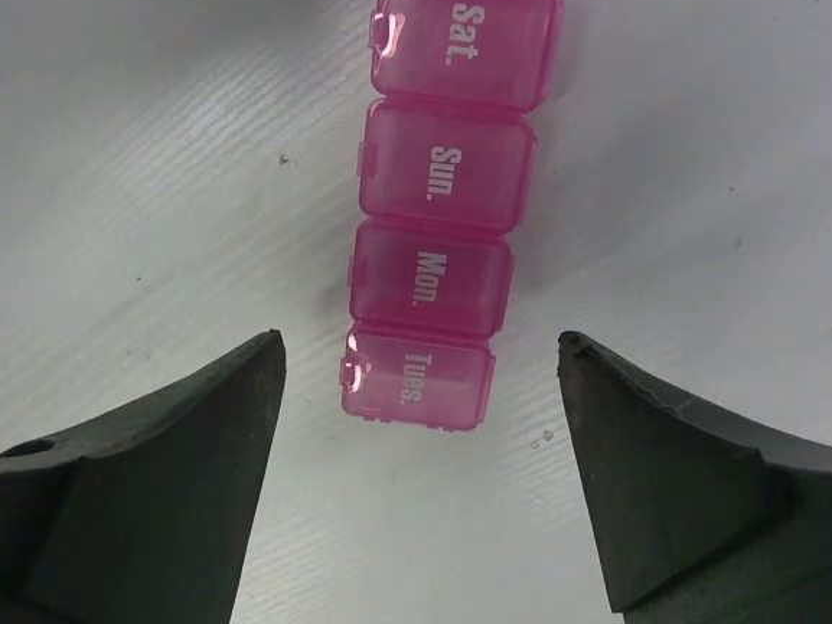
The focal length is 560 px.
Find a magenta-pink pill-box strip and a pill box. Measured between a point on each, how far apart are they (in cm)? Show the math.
Magenta-pink pill-box strip: at (466, 18), depth ≈ 11.8 cm
Pill box: at (437, 166), depth ≈ 12.9 cm
Difference across the image ≈ 3.0 cm
Depth difference = 12.9 − 11.8 = 1.1 cm
Distance = √(difference across the image² + depth difference²) = √(3.0² + 1.1²) = 3.2 cm
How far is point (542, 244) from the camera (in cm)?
15.7
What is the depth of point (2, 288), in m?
0.17
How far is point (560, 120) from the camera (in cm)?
14.6
